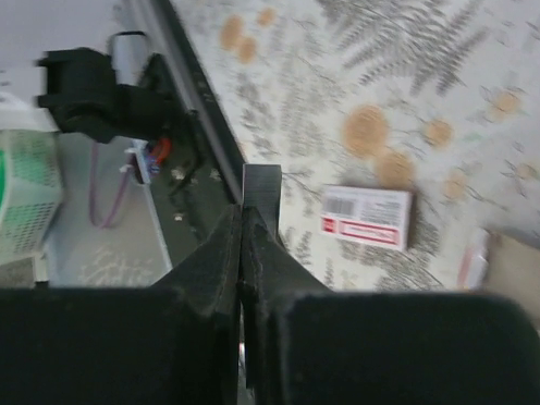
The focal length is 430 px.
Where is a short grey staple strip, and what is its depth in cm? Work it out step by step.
Pixel: (260, 186)
Edge pixels: (243, 202), (280, 202)
Apparent size = 280 - 243 = 37 px
Actual size ~ 1.2 cm
Distance from the camera = focal length * actual size / apparent size = 430 * 1.2 / 37 = 13.9 cm
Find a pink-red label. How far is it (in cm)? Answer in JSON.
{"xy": [369, 231], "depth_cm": 28.8}
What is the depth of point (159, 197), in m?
0.526
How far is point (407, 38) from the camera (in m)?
0.305
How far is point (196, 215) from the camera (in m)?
0.466
